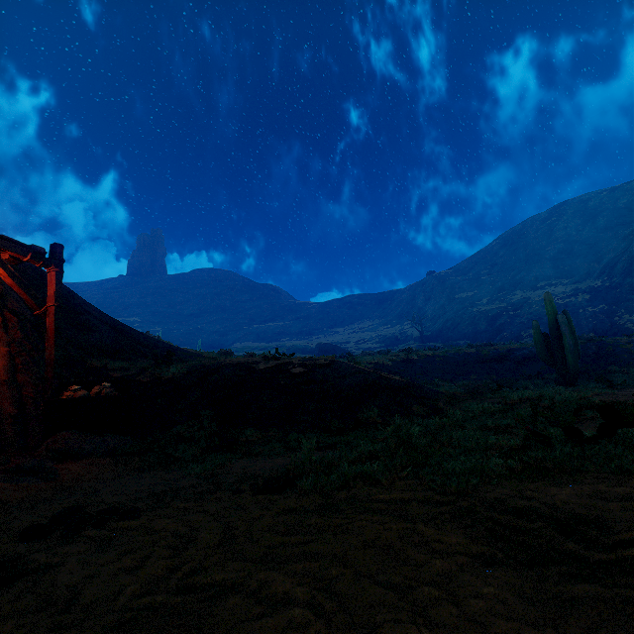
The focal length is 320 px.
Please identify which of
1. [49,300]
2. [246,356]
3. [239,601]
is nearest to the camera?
[239,601]

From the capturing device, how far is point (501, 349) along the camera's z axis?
22.2 metres

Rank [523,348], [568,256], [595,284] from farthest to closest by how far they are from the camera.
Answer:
[568,256] > [595,284] > [523,348]

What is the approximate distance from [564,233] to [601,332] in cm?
4313

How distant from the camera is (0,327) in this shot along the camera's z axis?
7.83 meters

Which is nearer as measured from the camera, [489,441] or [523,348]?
[489,441]

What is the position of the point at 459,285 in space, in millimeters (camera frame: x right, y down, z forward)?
(33100, -7266, 73812)

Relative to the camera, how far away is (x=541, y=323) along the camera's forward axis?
41.5 m

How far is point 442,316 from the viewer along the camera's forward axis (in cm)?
6488

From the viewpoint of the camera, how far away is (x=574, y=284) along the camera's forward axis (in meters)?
50.0

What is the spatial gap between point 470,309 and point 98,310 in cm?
5849

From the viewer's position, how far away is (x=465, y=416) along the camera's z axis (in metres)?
7.52

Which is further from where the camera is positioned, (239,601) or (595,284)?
(595,284)

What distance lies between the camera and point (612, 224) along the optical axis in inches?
2312

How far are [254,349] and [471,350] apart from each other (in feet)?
184

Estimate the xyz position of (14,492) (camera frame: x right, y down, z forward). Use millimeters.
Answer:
(-3655, 2123, 3828)

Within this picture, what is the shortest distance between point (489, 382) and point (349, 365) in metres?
12.3

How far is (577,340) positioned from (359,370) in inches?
418

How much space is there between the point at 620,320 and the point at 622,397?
124 ft

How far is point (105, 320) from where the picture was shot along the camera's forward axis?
1209 centimetres

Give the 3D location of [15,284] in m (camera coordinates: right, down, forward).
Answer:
(-6.66, -0.71, 7.00)

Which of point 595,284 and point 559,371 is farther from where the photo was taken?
point 595,284

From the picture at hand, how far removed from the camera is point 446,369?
65.9 feet
